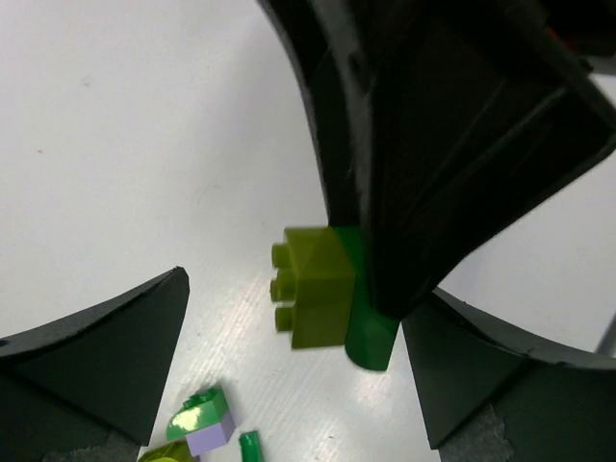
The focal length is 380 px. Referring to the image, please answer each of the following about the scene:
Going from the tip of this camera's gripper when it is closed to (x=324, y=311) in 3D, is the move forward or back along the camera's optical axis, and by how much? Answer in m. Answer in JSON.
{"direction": "back", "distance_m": 0.031}

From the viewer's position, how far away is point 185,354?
0.349 meters

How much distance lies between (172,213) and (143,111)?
0.108 metres

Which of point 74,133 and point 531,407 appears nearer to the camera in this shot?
point 531,407

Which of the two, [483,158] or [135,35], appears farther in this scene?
[135,35]

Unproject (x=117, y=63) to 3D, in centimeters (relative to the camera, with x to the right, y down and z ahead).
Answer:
(-19.1, -17.2, 37.7)

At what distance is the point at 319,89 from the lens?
0.396ft

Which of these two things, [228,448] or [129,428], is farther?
[228,448]

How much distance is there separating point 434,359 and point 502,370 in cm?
3.7

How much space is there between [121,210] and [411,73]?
13.80 inches

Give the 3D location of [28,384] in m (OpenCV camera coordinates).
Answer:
(-0.048, 0.026, 0.064)

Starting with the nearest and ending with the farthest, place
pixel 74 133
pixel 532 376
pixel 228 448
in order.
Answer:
pixel 532 376
pixel 228 448
pixel 74 133

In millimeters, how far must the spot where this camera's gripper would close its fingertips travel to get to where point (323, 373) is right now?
224

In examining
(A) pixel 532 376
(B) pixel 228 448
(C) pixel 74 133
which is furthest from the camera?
(C) pixel 74 133

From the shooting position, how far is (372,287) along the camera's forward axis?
110mm

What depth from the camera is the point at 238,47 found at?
0.374 m

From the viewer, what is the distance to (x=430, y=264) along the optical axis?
0.108 m

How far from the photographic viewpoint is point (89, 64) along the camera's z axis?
0.378m

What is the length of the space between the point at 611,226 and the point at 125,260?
1.502ft

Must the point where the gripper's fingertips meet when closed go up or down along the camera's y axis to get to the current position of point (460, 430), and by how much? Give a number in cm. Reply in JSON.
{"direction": "down", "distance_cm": 3.1}

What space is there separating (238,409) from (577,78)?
35.0 centimetres

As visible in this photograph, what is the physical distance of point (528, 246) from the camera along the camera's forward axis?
347mm

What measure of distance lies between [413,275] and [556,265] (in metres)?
0.309

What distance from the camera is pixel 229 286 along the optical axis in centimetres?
35.3

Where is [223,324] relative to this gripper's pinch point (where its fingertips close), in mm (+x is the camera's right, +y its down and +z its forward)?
(-71, 67, 201)

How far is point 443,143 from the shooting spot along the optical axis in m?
0.086

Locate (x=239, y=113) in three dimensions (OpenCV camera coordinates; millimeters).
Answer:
(-66, -118, 368)
